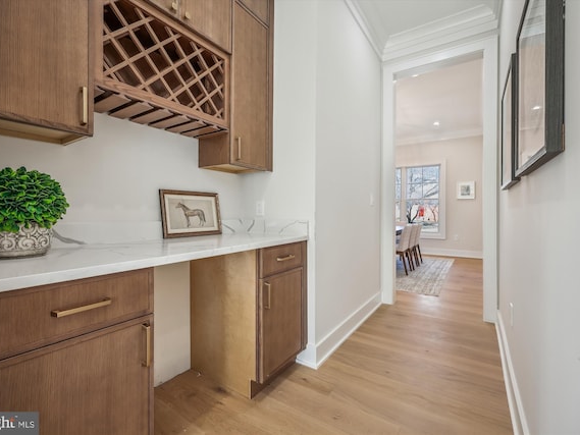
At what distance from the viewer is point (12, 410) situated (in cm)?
75

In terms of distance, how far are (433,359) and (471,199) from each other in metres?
5.49

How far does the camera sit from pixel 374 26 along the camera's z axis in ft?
8.66

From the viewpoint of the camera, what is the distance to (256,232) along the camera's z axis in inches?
82.9

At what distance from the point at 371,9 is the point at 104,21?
2.17 m

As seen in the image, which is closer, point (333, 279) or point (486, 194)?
point (333, 279)

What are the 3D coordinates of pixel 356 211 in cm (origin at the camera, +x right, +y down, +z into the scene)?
(58, -5, 247)

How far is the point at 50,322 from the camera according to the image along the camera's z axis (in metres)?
0.80

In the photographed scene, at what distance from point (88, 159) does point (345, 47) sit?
77.3 inches

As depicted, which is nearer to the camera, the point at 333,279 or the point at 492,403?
the point at 492,403

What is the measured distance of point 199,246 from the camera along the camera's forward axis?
1.31 meters

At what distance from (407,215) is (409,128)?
207 cm

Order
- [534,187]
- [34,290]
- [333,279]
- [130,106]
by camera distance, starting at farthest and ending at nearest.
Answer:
[333,279] > [130,106] > [534,187] > [34,290]

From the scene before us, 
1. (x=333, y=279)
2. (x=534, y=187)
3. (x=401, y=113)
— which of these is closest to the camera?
(x=534, y=187)

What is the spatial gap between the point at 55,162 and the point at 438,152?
7.17 m

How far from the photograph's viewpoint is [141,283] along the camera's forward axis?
0.99 meters

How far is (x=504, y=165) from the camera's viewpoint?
2042 mm

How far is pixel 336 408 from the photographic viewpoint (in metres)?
1.47

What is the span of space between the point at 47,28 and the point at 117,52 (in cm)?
28

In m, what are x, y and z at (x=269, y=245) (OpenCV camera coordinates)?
(-0.11, 0.15, 1.53)

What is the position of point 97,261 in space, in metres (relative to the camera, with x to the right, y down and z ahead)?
(-0.62, 0.14, 0.93)

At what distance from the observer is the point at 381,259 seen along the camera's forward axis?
311 centimetres

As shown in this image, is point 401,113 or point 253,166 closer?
point 253,166
